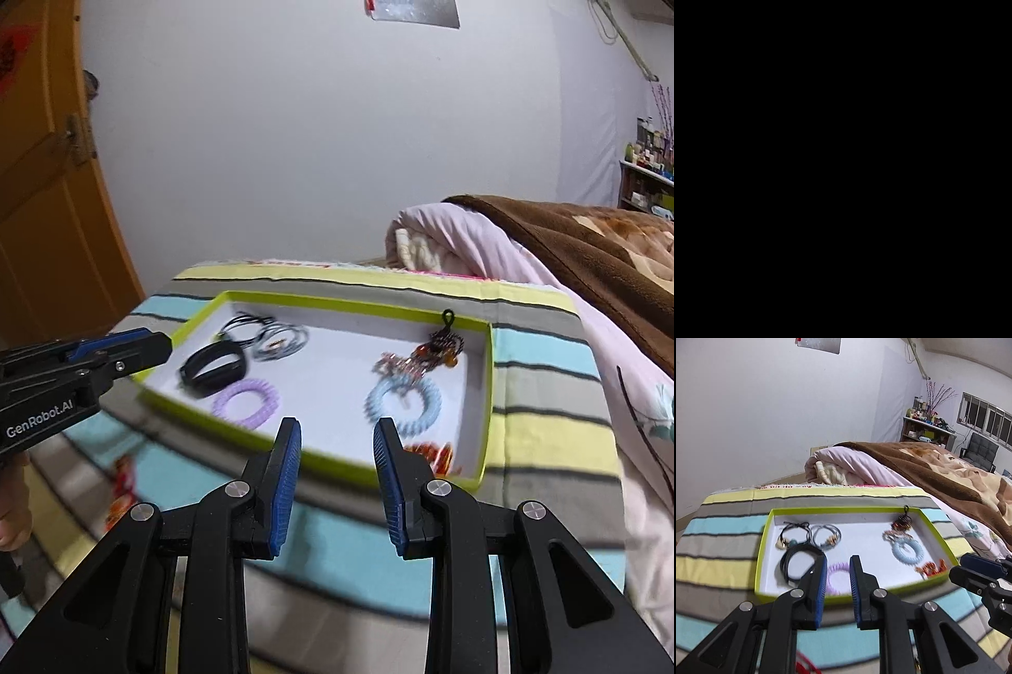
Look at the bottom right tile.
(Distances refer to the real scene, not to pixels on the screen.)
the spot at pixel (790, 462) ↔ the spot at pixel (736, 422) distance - 56.2 cm
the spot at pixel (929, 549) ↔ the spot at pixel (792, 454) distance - 123.4 cm
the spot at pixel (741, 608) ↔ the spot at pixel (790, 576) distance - 14.7 cm
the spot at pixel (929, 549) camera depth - 26.8 cm
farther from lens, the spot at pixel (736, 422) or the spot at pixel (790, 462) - The spot at pixel (790, 462)
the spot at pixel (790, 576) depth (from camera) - 19.7 cm
